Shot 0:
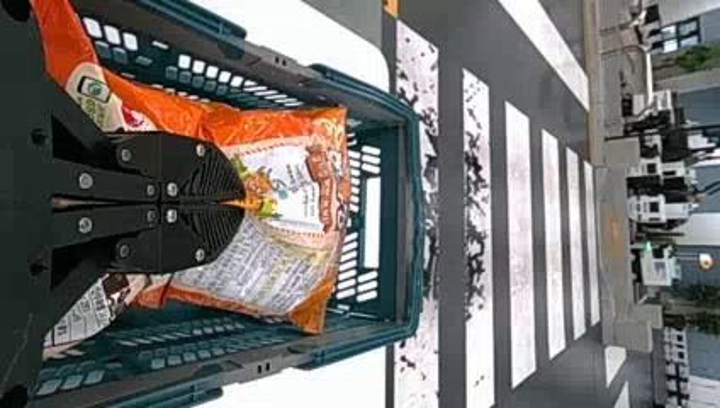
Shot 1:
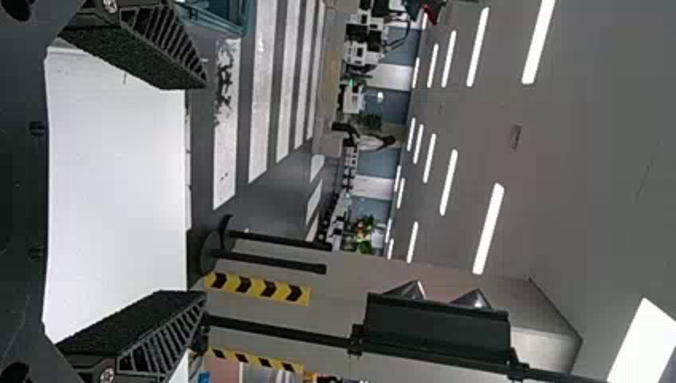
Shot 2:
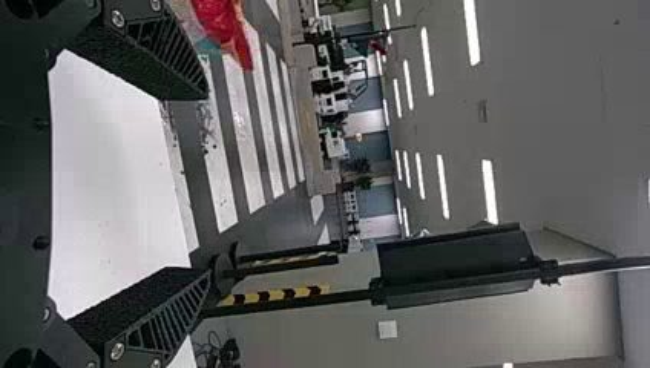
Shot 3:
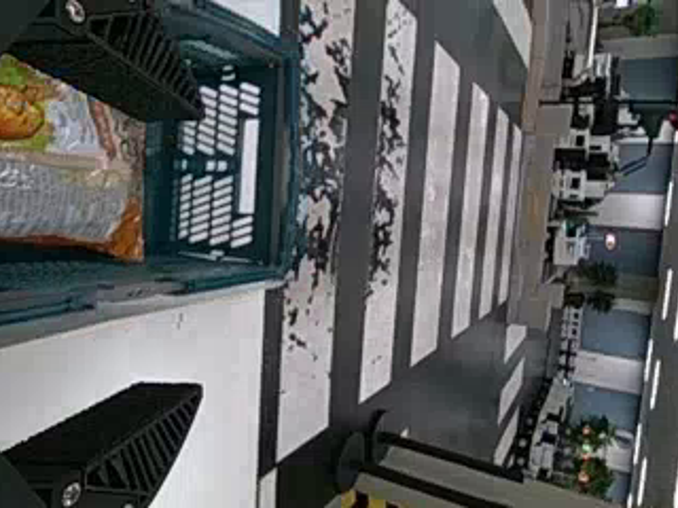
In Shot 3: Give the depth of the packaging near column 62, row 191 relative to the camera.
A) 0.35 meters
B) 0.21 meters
A
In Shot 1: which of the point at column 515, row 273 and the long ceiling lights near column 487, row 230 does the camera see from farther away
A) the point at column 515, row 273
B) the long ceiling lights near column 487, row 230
B
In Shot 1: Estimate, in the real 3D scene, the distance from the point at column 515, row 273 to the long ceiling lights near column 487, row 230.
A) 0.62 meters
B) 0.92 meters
B
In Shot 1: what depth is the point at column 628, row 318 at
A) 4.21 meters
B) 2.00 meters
B
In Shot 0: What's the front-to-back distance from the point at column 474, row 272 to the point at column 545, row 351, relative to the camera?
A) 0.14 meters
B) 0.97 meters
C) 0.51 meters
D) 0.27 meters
B
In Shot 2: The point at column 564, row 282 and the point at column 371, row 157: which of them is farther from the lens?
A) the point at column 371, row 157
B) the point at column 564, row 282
A
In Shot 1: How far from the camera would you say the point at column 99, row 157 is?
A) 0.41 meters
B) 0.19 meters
A
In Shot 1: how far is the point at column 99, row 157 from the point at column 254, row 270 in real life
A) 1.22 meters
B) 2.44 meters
B
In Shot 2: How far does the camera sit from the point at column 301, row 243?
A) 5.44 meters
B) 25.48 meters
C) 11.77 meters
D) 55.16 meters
A
